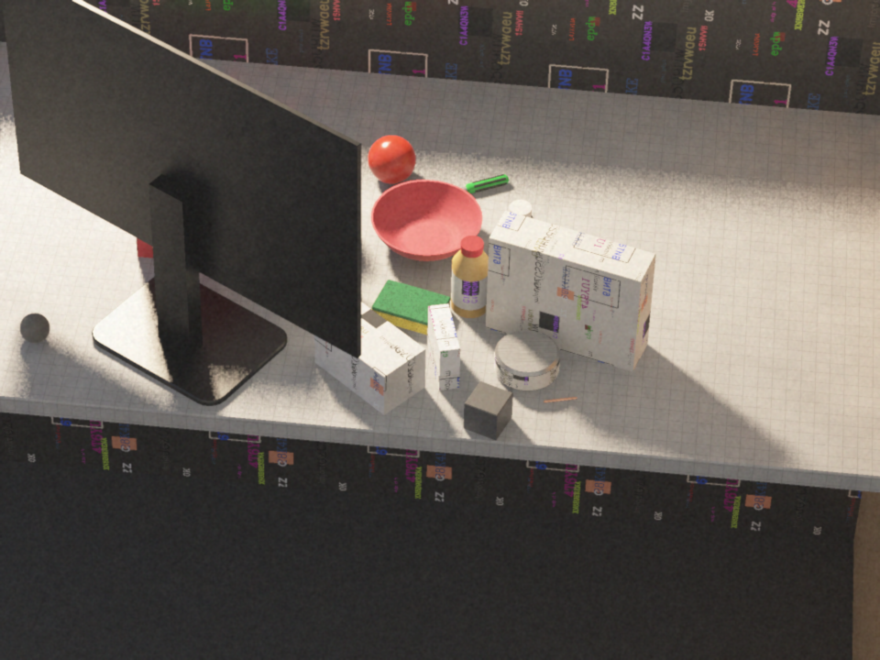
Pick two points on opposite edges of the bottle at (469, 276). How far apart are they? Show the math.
Actual size ≈ 4.6 cm
Opposite edges: (452, 276), (487, 277)
Size in the image = √((487 - 452)² + (277 - 276)²) = 35 px
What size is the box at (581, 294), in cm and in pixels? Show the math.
Actual size ≈ 21.9 cm
Opposite edges: (487, 267), (650, 314)
Size in the image = √((650 - 487)² + (314 - 267)²) = 170 px
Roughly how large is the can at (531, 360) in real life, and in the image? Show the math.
Actual size ≈ 8.4 cm
Opposite edges: (494, 360), (559, 360)
Size in the image = 559 - 494 = 65 px
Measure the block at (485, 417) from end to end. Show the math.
Actual size ≈ 6.4 cm
Opposite edges: (479, 434), (497, 387)
Size in the image = √((497 - 479)² + (434 - 387)²) = 50 px
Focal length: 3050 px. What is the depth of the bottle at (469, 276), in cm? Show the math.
Depth = focal length × actual size / size in the image = 3050 × 4.6 / 35 = 400.9 cm
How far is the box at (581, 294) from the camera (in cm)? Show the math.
Depth = focal length × actual size / size in the image = 3050 × 21.9 / 170 = 392.9 cm
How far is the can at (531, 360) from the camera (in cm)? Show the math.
Depth = focal length × actual size / size in the image = 3050 × 8.4 / 65 = 394.2 cm
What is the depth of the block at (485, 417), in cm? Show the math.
Depth = focal length × actual size / size in the image = 3050 × 6.4 / 50 = 390.4 cm
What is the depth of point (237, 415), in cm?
392.0
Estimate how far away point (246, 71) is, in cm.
441.6
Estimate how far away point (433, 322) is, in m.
3.95
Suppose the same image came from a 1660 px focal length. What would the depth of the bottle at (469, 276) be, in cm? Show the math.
Depth = focal length × actual size / size in the image = 1660 × 4.6 / 35 = 218.2 cm
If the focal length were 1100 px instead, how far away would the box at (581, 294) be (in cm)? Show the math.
Depth = focal length × actual size / size in the image = 1100 × 21.9 / 170 = 141.7 cm
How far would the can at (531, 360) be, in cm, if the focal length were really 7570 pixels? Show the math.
Depth = focal length × actual size / size in the image = 7570 × 8.4 / 65 = 978.3 cm
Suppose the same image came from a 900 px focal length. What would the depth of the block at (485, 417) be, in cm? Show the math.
Depth = focal length × actual size / size in the image = 900 × 6.4 / 50 = 115.2 cm
